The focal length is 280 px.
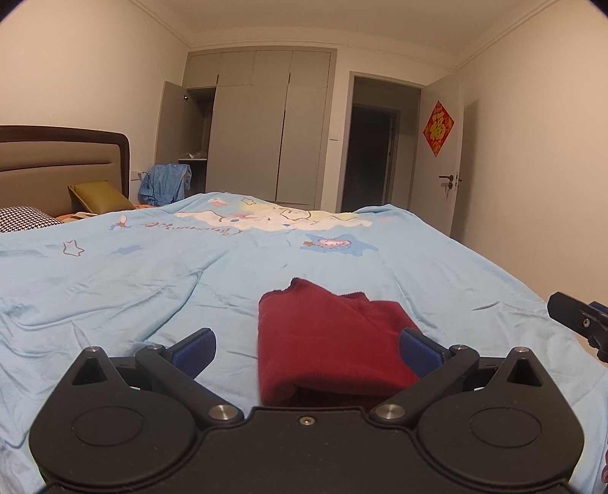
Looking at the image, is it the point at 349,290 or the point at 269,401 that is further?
the point at 349,290

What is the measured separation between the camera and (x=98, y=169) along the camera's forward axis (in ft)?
5.224

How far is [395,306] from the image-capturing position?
0.457 meters

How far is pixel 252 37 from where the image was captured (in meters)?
2.597

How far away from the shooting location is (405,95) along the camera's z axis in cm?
339.0

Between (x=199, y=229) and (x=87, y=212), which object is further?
(x=87, y=212)

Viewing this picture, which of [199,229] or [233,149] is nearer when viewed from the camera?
[199,229]

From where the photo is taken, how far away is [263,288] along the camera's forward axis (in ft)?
1.927

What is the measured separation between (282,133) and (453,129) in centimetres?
180.1

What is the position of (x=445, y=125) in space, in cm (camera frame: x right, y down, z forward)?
(126.2, -130.3, 225.3)

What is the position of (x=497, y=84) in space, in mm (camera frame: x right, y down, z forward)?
(1696, -1635, 1807)

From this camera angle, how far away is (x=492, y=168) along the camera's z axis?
2064 mm

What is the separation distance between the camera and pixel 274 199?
313.4 cm

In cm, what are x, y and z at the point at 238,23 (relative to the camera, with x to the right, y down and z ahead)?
(-88.5, -287.2, 243.0)

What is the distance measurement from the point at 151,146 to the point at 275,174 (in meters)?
1.454

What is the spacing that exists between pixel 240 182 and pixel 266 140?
0.561 meters

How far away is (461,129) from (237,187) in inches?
95.14

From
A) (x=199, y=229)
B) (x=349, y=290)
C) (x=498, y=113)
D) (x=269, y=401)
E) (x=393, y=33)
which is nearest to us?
(x=269, y=401)

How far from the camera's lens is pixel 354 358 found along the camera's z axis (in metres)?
0.301

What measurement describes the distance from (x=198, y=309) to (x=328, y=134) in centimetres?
289.2

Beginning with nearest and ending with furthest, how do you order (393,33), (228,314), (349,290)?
(228,314) → (349,290) → (393,33)

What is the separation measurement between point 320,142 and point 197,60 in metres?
1.972

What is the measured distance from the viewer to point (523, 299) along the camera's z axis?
59.9cm
